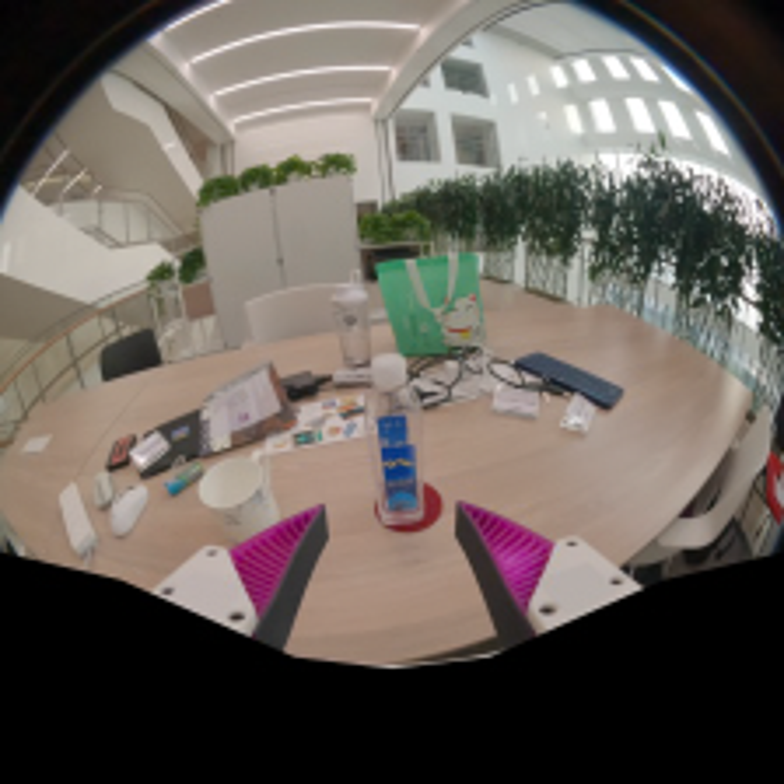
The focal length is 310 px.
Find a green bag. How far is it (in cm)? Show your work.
Location: (411, 288)
Edges: (426, 260), (435, 351)
Span in the image = sqrt((435 - 426)**2 + (351 - 260)**2) = 91 px
Physical span ~ 23.3 cm
Distance from the camera = focal length * physical span / span in the image = 310 * 23.3 / 91 = 79.4 cm
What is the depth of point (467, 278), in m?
0.713
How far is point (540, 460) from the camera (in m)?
0.431
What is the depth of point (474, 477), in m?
0.419
